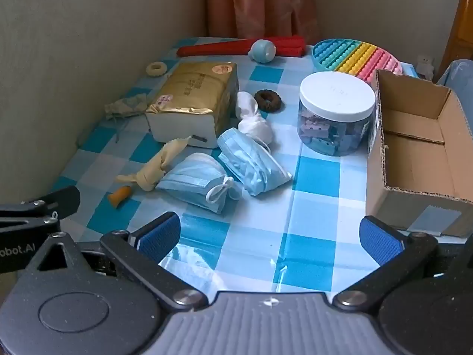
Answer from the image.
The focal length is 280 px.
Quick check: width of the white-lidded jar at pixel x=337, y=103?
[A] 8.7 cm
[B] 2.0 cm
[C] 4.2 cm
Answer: A
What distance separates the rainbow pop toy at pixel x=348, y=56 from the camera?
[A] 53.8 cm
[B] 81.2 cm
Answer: A
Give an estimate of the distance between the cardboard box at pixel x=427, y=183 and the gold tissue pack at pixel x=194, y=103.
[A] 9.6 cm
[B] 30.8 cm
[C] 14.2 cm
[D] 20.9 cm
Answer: B
